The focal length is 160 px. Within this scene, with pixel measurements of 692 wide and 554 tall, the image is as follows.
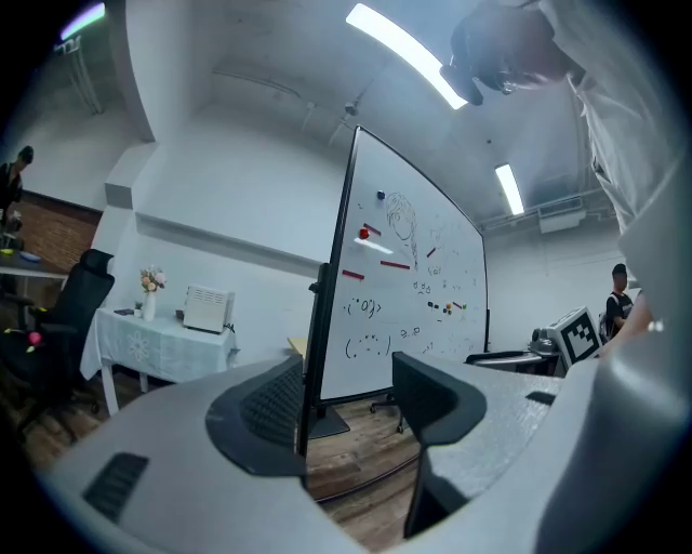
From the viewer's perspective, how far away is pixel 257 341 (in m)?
1.509

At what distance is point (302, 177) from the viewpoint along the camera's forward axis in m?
1.885

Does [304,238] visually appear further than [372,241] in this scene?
Yes

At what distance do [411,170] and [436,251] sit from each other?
0.388m

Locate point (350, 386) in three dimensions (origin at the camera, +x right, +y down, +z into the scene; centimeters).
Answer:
(0.3, 26.5, 34.7)

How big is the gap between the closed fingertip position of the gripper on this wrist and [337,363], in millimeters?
272

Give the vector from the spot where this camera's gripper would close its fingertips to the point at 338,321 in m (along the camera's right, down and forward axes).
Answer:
(-0.031, 0.049, 0.247)

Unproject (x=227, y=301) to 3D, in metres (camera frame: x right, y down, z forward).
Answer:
(-0.870, 0.180, 1.005)

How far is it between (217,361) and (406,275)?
3.570 feet

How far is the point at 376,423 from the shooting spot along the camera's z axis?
1436 mm

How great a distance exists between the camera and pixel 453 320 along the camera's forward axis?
0.652m

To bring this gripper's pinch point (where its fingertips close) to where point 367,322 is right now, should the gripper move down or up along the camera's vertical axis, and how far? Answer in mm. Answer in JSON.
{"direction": "down", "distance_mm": 63}

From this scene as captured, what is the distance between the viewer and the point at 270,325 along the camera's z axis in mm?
1598

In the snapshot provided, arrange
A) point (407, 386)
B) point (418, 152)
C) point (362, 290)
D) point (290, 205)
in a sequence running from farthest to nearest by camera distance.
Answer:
point (418, 152), point (290, 205), point (362, 290), point (407, 386)

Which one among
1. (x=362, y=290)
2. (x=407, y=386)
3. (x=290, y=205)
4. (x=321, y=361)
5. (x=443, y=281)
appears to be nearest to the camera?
(x=407, y=386)

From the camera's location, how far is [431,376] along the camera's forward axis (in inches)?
2.33

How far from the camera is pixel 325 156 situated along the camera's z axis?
211.0 cm

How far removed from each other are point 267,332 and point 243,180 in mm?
1721

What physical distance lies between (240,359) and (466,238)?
2208 millimetres

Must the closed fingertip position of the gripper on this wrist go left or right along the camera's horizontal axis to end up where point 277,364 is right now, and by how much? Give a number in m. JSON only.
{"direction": "left", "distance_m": 0.043}

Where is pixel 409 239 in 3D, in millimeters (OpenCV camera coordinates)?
(207, -127, 540)

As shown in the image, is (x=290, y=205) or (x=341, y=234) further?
(x=290, y=205)

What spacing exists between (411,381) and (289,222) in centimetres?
194.6

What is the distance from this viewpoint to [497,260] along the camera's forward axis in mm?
3526

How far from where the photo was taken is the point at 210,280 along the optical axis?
4.409 ft

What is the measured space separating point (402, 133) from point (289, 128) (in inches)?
67.51

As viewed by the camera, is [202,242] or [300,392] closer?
[300,392]
